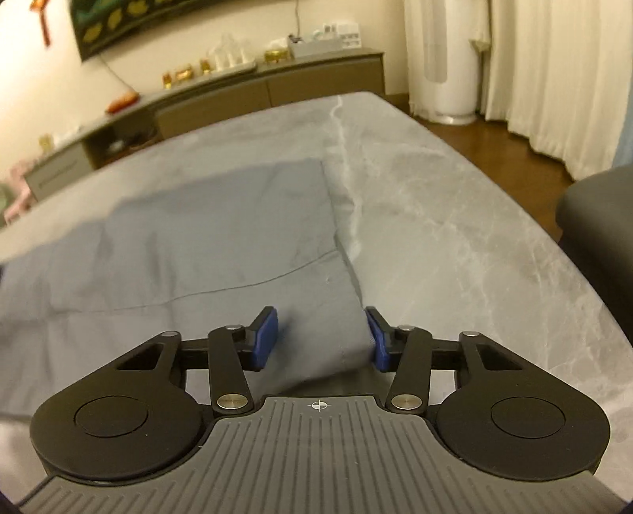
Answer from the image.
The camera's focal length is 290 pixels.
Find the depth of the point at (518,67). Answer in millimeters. about 991 millimeters
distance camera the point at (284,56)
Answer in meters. about 1.322 meters
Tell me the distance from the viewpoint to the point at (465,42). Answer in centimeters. about 108.1 centimeters
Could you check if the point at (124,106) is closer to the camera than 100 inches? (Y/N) Y
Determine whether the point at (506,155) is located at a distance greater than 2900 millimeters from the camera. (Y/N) N
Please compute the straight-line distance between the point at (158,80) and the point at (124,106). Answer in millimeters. about 252 millimeters
